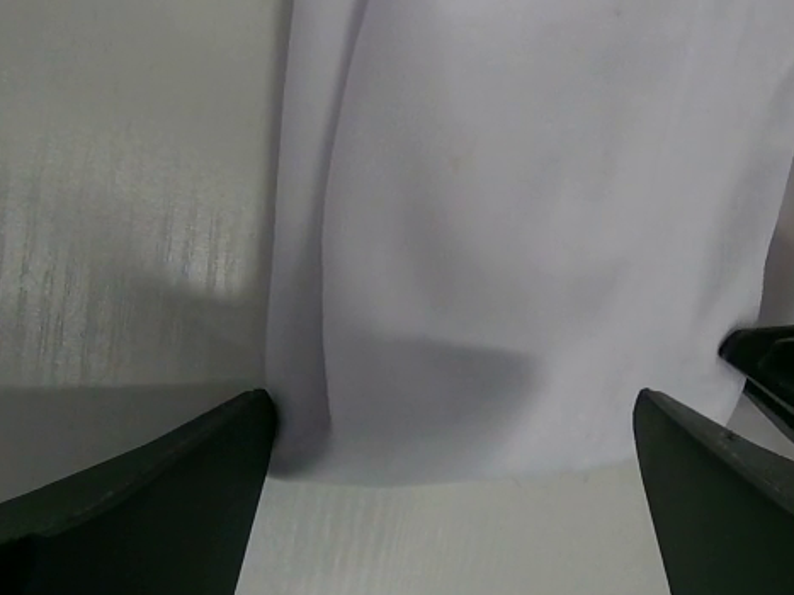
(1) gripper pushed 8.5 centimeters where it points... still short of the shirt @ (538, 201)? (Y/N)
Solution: N
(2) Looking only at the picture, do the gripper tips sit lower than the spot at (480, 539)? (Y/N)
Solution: N
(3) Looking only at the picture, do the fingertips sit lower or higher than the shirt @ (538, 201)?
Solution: lower
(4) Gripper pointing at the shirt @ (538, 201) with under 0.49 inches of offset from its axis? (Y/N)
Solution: N
